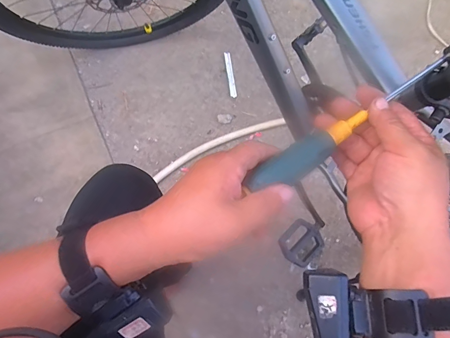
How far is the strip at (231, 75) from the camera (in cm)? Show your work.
Edges: (226, 52), (234, 98)
True size ≈ 15.3 cm
Size in pixels = √((234 − 226)² + (98 − 52)²) = 47 px
Focal length ≈ 340 px
Distance from the camera = focal length × true size ÷ size in pixels = 340 × 15.3 ÷ 47 = 110.7 cm
